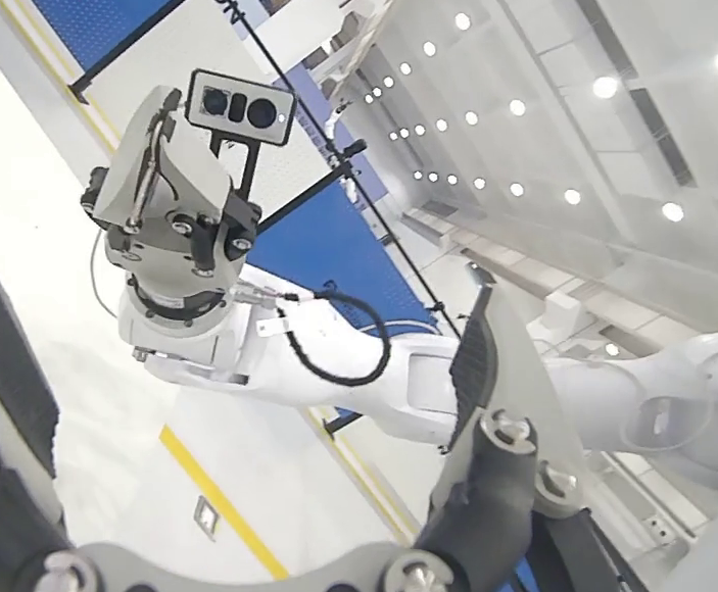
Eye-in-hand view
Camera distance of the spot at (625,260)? 243.1 in
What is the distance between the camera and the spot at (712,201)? 191.0 in
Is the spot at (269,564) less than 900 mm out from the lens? no
